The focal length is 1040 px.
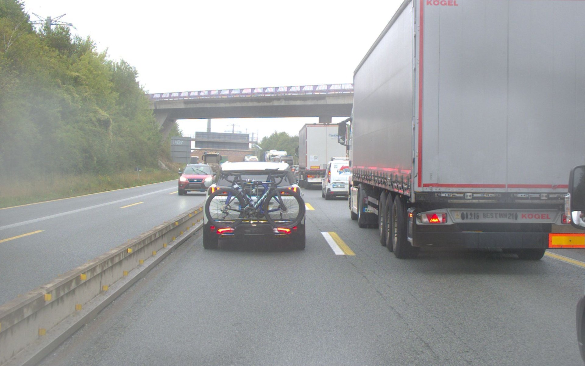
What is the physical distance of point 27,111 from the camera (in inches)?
2005

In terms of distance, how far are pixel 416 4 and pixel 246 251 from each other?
5404 mm

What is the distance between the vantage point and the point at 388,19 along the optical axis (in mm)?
14156

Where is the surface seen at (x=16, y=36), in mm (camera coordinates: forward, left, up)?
(69349, 18223, 9440)

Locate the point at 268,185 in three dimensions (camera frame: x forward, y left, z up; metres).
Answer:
(17.12, 0.36, -0.11)

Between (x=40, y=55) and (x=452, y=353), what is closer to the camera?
(x=452, y=353)

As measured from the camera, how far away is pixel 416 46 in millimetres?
14010

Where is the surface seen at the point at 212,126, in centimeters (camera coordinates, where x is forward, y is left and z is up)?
(1703, 127, 86)

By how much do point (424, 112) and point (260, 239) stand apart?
481cm

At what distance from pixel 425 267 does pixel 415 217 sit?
2.27 ft

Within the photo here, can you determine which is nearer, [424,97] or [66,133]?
[424,97]

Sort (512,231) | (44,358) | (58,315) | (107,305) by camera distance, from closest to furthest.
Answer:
(44,358), (58,315), (107,305), (512,231)

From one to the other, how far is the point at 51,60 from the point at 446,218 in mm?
60443

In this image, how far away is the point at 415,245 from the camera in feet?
46.1

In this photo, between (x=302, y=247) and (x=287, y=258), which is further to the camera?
(x=302, y=247)

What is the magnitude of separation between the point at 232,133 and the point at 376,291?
527 centimetres

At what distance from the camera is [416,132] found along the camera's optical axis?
555 inches

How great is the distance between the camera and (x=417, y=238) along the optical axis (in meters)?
14.1

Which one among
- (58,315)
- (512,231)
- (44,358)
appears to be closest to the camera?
(44,358)

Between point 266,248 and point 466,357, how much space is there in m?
8.85

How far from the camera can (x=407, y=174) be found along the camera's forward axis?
16186 millimetres

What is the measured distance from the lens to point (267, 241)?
17076 millimetres

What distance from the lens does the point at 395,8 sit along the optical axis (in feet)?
46.1
